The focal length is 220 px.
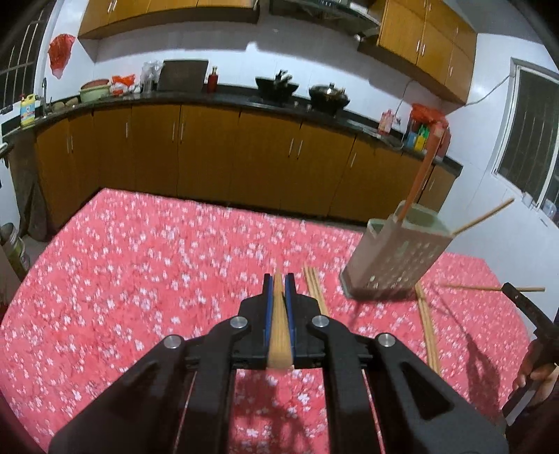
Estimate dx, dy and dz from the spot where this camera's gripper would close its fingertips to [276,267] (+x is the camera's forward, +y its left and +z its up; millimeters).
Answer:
(187, 3, -25)

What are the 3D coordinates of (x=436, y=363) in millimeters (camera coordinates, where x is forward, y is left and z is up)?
(208, -237, -204)

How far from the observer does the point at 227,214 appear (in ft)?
1.29

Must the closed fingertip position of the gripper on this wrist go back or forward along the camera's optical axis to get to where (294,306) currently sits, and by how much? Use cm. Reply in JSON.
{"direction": "back", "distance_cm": 4.4}

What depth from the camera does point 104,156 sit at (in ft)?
3.79

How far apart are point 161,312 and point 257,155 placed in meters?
1.24

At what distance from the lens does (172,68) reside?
1.26m

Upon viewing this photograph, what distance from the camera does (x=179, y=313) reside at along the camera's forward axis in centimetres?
21.8

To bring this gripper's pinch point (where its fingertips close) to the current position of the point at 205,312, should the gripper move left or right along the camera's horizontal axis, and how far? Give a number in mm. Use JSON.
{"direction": "left", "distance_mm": 86}

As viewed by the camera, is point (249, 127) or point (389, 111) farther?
point (389, 111)

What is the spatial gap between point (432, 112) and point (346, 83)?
92.5 cm

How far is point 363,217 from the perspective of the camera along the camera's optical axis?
166.9 centimetres

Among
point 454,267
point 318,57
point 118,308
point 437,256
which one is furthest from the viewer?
point 318,57

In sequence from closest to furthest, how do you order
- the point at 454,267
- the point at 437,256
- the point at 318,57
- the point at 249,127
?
the point at 437,256, the point at 454,267, the point at 249,127, the point at 318,57

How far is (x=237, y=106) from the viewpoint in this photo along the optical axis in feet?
3.65

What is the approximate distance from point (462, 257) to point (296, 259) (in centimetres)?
59.1

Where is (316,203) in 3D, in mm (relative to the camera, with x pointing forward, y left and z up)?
(1564, -275, 183)

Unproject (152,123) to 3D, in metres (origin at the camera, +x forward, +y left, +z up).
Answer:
(1.097, 0.815, 0.673)

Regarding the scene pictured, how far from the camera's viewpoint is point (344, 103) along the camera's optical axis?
52.97 inches

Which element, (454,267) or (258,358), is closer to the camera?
(258,358)

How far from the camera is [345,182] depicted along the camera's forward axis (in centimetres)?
147.0

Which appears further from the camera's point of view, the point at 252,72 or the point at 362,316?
the point at 252,72

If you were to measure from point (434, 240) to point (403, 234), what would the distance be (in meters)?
0.06

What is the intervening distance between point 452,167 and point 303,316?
2.25m

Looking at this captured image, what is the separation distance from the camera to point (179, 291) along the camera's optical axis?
241 millimetres

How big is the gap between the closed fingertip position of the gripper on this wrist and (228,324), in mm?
60

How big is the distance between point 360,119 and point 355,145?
25.06 inches
